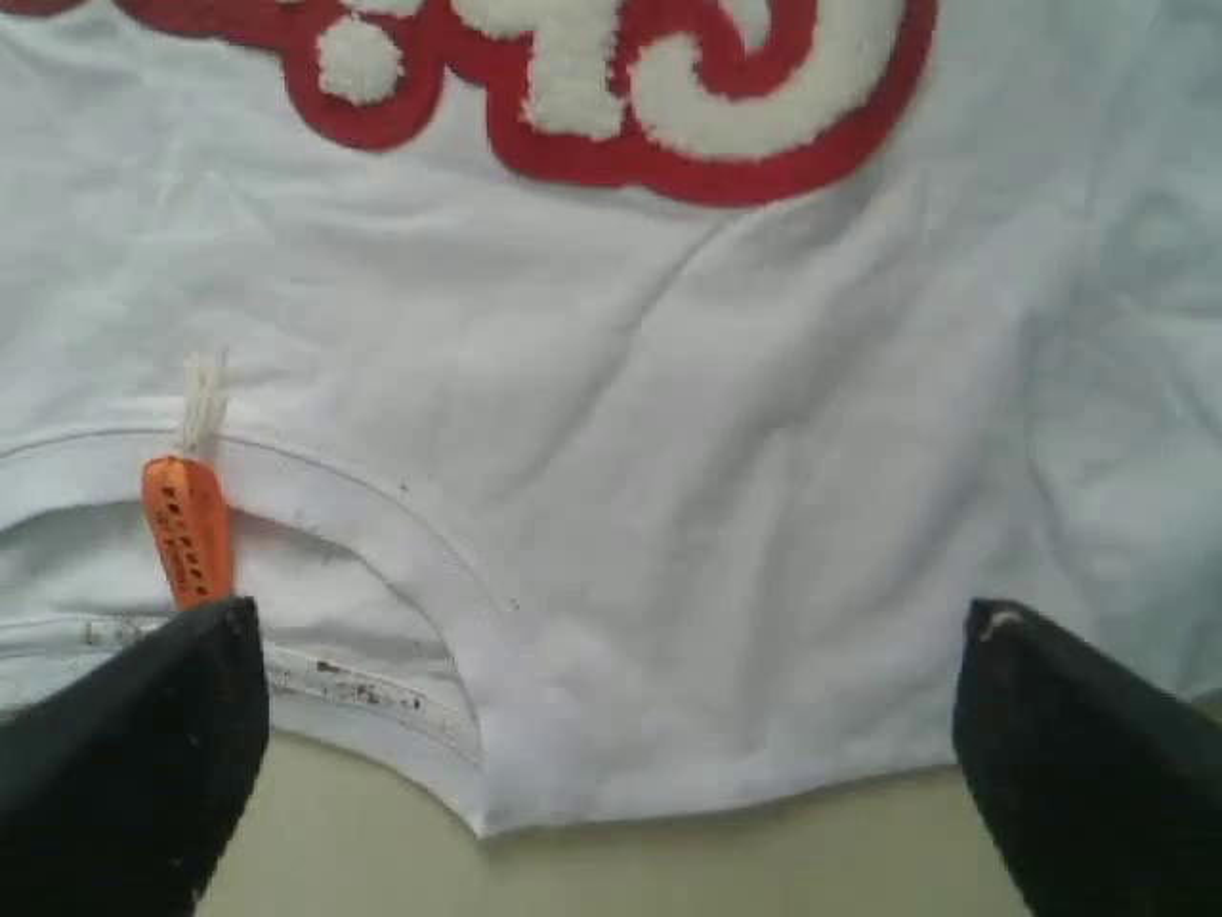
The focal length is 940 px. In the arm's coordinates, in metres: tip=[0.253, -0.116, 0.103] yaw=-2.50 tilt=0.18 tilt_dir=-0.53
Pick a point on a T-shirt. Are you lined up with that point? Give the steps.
T-shirt: pixel (680, 344)
Spot straight below the gripper: (646, 456)
Gap right in the picture ≈ 0.008 m
Gap up in the picture ≈ 0.028 m
Picture right, in the arm's axes = (cos(yaw), sin(yaw)) = (cos(-2.50), sin(-2.50)) = (-0.801, -0.598)
Picture up, in the arm's axes = (-sin(yaw), cos(yaw)) = (0.598, -0.801)
Move = gap right · picture right + gap up · picture up = 0.008 · (-0.801, -0.598) + 0.028 · (0.598, -0.801) = (0.010, -0.027) m
Target = tip + move = (0.253, -0.116) + (0.010, -0.027) = (0.263, -0.143) m
Length of the move = √(0.010² + (-0.027)²) = 0.029 m
Lined up (within 0.02 m)? 0.029 ≥ 0.02, so no
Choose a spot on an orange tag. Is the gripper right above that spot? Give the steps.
Orange tag: pixel (184, 501)
Spot straight below the gripper: (646, 456)
Gap right in the picture ≈ -0.109 m
Gap up in the picture ≈ -0.009 m
Picture right, in the arm's axes = (cos(yaw), sin(yaw)) = (cos(-2.50), sin(-2.50)) = (-0.801, -0.598)
Picture up, in the arm's axes = (-sin(yaw), cos(yaw)) = (0.598, -0.801)
Move = gap right · picture right + gap up · picture up = -0.109 · (-0.801, -0.598) + (-0.009) · (0.598, -0.801) = (0.082, 0.072) m
Target = tip + move = (0.253, -0.116) + (0.082, 0.072) = (0.335, -0.044) m
Length of the move = √(0.082² + 0.072²) = 0.109 m
Lined up (within 0.02 m)? 0.109 ≥ 0.02, so no
